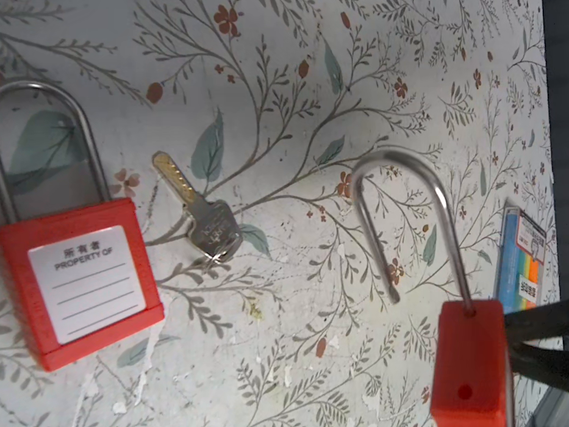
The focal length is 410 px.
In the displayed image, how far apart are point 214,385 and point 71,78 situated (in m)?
0.133

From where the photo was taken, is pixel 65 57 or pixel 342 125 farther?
pixel 342 125

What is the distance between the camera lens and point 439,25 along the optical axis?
324mm

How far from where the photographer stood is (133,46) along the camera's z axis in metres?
0.185

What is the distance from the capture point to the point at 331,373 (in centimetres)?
25.0

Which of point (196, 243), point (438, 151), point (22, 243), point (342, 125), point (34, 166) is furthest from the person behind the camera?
point (438, 151)

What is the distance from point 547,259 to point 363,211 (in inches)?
14.35

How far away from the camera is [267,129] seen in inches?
8.78

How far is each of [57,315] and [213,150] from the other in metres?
0.088

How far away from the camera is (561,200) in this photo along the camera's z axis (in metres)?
0.547

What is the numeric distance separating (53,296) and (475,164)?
13.21 inches

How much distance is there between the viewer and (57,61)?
0.171 meters

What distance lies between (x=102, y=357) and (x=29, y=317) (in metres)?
0.038

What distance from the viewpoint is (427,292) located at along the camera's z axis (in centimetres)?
31.3

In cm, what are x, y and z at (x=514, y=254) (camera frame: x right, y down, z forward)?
(24.0, 4.1, 38.6)

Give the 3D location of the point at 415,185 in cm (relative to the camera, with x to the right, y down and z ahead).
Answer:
(10.2, -2.0, 30.3)

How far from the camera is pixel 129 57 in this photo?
0.185 meters

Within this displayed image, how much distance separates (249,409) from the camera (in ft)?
0.709

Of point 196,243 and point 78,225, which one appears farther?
point 196,243

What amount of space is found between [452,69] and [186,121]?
245 mm

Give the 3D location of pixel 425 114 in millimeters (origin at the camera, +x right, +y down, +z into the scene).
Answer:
(114, -73, 311)

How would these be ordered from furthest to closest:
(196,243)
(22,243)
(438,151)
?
(438,151)
(196,243)
(22,243)

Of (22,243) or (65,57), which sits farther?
(65,57)
